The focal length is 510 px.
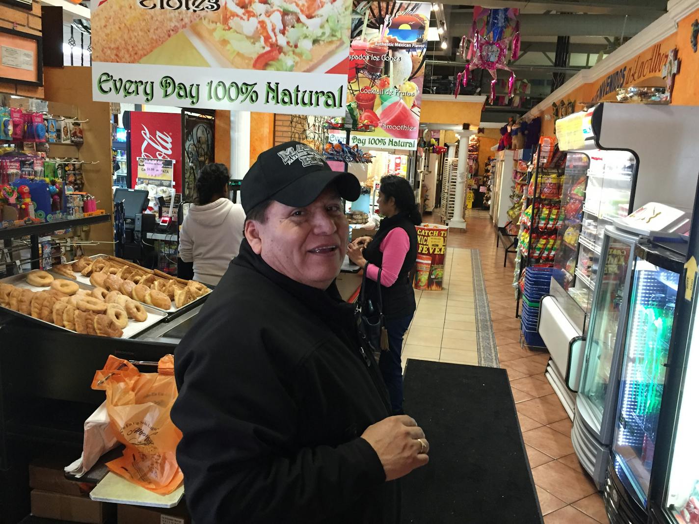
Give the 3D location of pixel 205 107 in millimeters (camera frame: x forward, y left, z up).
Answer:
(2654, 742, 800)

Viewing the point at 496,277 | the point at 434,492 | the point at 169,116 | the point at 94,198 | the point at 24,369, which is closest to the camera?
the point at 24,369

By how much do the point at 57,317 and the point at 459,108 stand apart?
14.6 m

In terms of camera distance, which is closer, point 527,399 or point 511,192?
point 527,399

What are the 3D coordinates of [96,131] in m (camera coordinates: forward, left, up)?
(3.81, 1.88, 0.97)

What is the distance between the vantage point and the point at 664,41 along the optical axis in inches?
201

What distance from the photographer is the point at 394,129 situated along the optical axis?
669 cm

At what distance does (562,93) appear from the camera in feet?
33.6

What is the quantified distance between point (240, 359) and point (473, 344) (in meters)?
5.19

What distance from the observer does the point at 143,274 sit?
3.32m

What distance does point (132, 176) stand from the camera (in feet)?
25.4

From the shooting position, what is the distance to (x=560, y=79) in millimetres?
13117

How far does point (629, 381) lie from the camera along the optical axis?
2973 mm

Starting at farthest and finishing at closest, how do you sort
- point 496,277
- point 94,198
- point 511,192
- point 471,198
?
point 471,198 → point 511,192 → point 496,277 → point 94,198

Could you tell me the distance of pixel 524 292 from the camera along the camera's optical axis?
244 inches

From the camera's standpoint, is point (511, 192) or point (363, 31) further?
point (511, 192)

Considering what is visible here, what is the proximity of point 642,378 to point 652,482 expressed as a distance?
1.07 metres

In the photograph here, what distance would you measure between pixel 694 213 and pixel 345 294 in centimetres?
390

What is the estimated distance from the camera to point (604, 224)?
4254 millimetres

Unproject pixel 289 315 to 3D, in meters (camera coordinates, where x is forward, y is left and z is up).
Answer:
(1.13, 0.13, -0.12)

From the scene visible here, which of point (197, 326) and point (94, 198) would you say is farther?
point (94, 198)

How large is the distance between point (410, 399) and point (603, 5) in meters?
5.96

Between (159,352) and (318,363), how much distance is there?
1.57 m
